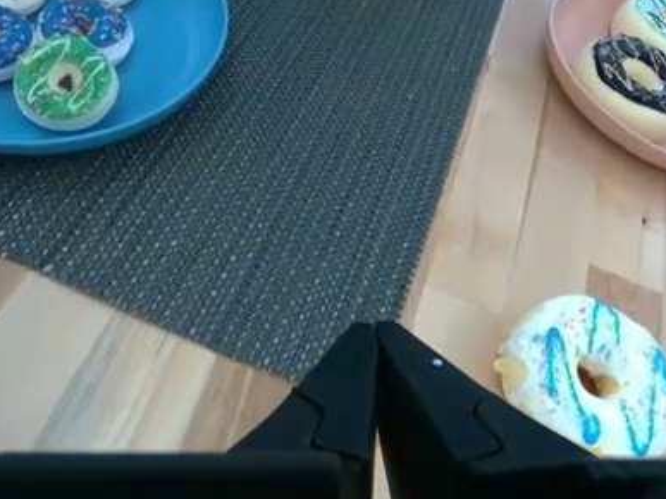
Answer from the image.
Reading the image from its top edge downward, does the tiny green donut at column 66, row 78 come after the cream donut at column 585, row 370?
no
If the cream donut at column 585, row 370 were pushed directly away from the tiny green donut at column 66, row 78, would it move to the right or left in the image?
right
If the photo were a map with north at the top, would the cream donut at column 585, row 370 be north of the tiny green donut at column 66, row 78?
no
Sorting the image centre and the tiny green donut at column 66, row 78 by x ascending, which comes first, the centre or the object?
the object
